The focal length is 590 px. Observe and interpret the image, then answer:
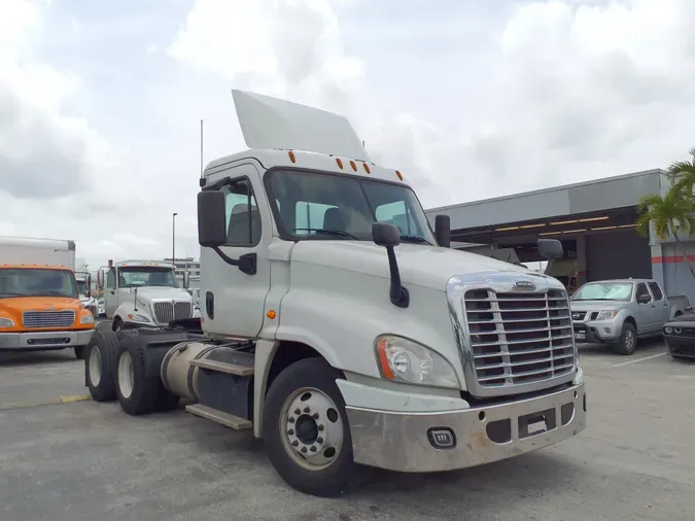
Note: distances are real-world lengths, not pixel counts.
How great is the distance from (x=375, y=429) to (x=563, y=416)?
1554 mm

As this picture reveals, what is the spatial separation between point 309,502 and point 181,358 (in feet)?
9.04

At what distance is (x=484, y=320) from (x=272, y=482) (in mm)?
2164

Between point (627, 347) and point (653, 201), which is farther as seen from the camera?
point (653, 201)

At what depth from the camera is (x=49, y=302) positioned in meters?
12.8

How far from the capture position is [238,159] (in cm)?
552

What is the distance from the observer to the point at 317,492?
4.31m

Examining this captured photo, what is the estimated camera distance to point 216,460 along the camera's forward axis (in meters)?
5.33

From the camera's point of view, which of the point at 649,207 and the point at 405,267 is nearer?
the point at 405,267

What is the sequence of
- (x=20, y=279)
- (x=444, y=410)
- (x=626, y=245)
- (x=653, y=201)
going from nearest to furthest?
(x=444, y=410)
(x=20, y=279)
(x=653, y=201)
(x=626, y=245)

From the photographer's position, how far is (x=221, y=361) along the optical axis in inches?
217

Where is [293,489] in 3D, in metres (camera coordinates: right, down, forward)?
(-0.41, 1.75, 4.50)

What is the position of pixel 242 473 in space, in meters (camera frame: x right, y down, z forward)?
(-0.89, 1.79, 4.97)

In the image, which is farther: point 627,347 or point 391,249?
point 627,347

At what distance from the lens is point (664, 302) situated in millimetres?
15281

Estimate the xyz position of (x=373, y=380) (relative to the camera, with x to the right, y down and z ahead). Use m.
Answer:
(0.18, 0.82, 4.01)

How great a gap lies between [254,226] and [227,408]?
5.39 feet

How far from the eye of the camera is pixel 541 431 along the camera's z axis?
13.9 feet

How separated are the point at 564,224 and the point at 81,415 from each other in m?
23.5

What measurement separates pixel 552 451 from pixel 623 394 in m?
3.64

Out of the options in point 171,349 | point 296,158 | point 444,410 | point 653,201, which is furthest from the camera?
point 653,201

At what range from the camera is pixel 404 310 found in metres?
4.12

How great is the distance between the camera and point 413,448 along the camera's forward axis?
12.6 ft
